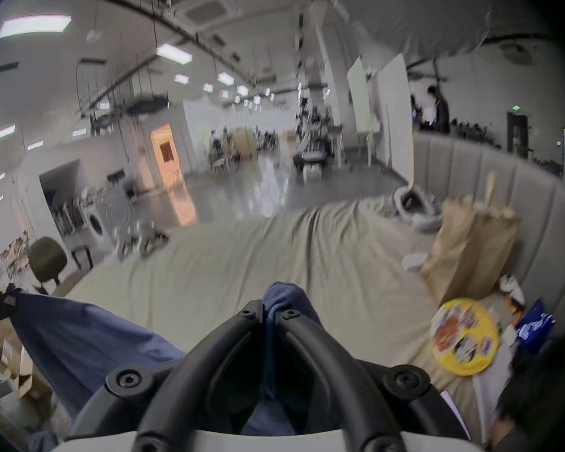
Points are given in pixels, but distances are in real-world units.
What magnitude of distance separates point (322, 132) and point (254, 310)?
4188mm

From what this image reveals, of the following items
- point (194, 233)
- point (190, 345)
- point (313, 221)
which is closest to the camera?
point (190, 345)

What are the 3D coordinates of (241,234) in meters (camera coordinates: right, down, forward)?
(-0.191, 0.040, 0.889)

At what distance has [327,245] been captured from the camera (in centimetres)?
69.6

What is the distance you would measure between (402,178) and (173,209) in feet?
13.869

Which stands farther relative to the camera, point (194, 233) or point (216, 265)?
point (194, 233)

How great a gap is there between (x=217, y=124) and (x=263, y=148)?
1.961 metres

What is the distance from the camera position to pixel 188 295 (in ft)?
1.850

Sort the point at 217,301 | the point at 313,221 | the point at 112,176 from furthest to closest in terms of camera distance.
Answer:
1. the point at 112,176
2. the point at 313,221
3. the point at 217,301

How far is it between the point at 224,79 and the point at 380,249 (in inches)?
302.82

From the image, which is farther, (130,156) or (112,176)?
(130,156)

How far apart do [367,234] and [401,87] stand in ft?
8.174

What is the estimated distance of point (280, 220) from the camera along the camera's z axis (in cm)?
95.7

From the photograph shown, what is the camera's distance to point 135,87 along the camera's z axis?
4.344 metres

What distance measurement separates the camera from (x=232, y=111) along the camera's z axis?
19.787ft

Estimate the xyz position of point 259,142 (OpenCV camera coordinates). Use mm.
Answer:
(-790, -3025, 6483)

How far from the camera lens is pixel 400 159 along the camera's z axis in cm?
258.4

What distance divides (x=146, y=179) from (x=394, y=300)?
8.152 meters

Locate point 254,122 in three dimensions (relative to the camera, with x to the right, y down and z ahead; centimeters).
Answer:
(-96.3, -369.9, 621.2)

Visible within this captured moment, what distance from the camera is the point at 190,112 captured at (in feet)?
18.925

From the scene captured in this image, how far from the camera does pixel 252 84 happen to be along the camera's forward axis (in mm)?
5768

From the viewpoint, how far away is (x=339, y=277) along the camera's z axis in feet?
1.784

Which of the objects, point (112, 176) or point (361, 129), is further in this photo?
point (112, 176)
